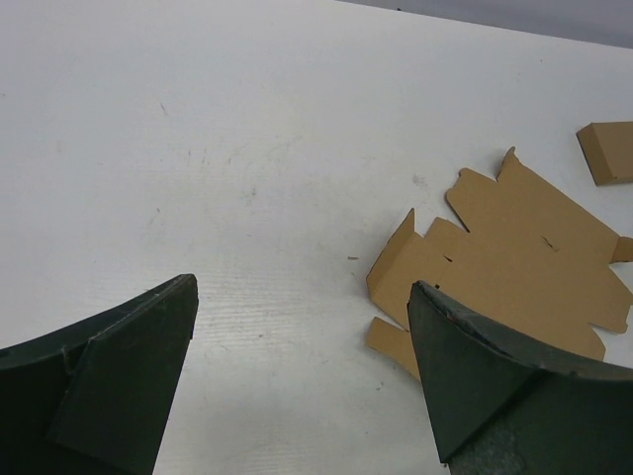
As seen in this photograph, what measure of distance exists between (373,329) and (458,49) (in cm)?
40.9

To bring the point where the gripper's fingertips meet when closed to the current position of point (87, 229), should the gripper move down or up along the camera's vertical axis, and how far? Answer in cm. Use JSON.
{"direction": "up", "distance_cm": 2.9}

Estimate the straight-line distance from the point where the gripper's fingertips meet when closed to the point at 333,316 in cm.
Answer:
24.9

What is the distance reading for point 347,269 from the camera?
0.41 metres

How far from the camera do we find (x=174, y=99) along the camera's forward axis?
42.2 cm

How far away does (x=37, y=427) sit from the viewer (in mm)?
66

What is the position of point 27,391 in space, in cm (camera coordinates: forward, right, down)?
(6.3, -4.7, 2.5)

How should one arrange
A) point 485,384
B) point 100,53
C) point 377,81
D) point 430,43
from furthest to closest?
1. point 430,43
2. point 377,81
3. point 100,53
4. point 485,384

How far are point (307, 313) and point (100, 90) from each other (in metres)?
0.32

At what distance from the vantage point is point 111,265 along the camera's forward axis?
0.36 metres

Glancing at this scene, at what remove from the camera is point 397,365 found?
39.0cm

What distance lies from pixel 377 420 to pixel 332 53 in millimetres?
425

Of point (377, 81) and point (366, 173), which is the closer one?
point (366, 173)

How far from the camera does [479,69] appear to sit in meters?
0.53

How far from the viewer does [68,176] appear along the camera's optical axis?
0.37 metres

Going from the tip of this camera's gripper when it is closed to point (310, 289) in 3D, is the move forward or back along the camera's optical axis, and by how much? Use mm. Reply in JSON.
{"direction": "forward", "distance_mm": 244}

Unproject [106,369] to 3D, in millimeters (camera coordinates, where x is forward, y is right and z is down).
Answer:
(87, -47, 29)

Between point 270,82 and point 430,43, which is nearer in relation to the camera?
point 270,82

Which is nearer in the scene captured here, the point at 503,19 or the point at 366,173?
the point at 366,173

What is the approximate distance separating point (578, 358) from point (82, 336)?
105 millimetres

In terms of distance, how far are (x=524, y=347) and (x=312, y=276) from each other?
0.32 metres

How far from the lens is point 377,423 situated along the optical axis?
1.212 feet

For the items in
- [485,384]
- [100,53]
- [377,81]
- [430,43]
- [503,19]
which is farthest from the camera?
[503,19]

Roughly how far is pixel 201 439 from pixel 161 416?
0.25 metres

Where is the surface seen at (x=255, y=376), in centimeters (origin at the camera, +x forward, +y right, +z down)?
(35.8, -5.4, 12.4)

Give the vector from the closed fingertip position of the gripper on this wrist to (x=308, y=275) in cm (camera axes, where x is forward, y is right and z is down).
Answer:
(24.8, -0.2, 1.7)

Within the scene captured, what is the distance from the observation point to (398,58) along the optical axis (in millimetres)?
508
